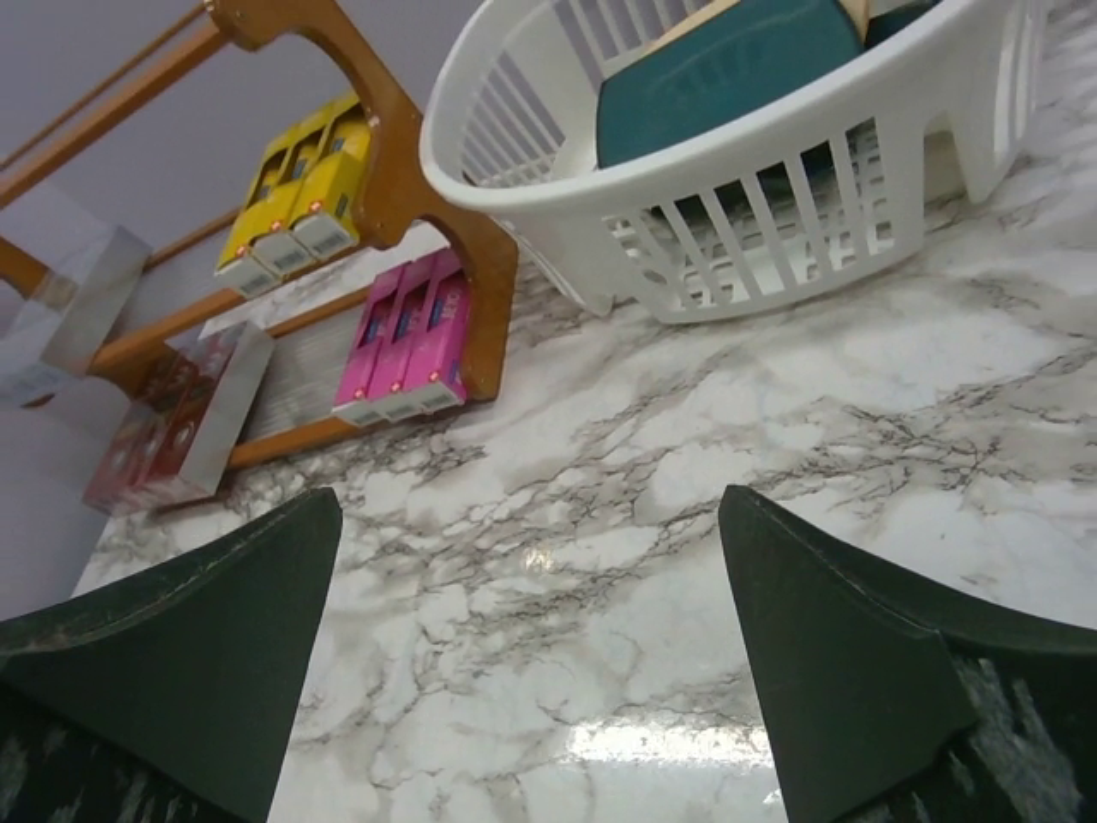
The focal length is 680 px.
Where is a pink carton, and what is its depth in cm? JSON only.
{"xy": [355, 410], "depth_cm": 54.6}
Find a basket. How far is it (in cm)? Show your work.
Position in the image: (641, 230)
Opposite edges: (422, 161), (1012, 161)
Span in the image = 1012 − 422 = 590 px
Physical span ≈ 36.0 cm
Distance from the camera = focal length × physical span / span in the image = 680 × 36.0 / 590 = 41.5 cm
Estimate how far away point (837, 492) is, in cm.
36.2
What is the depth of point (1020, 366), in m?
0.347
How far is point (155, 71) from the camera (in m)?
0.415
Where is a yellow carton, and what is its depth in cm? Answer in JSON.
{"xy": [321, 222], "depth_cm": 43.3}
